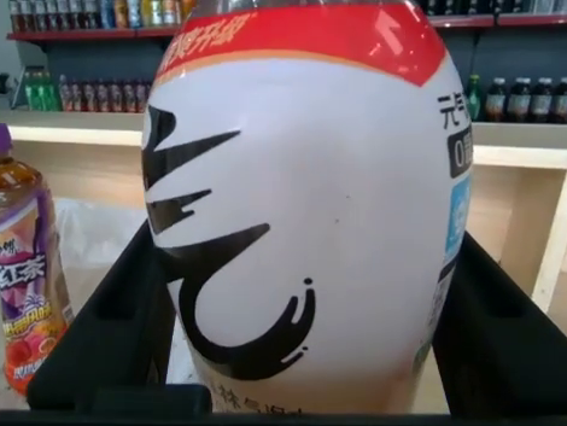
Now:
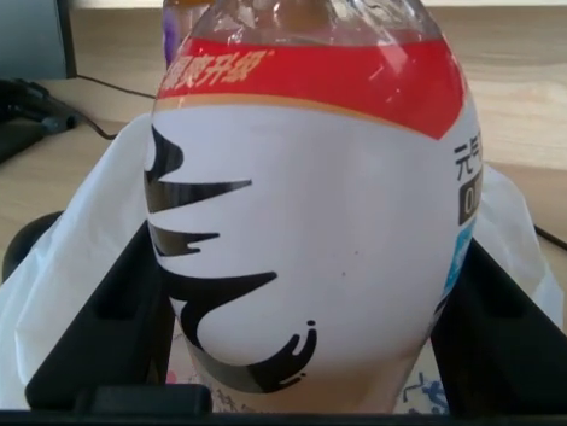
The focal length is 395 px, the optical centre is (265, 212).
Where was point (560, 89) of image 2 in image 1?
hidden
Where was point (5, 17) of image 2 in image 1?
out of view
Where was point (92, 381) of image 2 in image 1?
on the gripper
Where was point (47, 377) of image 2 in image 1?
on the gripper
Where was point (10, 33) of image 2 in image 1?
out of view
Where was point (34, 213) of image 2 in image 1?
out of view
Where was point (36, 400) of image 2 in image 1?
on the gripper
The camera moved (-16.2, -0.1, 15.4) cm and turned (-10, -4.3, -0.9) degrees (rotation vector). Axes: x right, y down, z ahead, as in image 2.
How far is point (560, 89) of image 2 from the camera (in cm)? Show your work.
Same point in image 1: hidden, so can't triangulate
Depth ≈ 36.4 cm
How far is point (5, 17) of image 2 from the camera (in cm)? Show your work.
Same point in image 1: out of view, so can't triangulate
Depth ≈ 36.1 cm
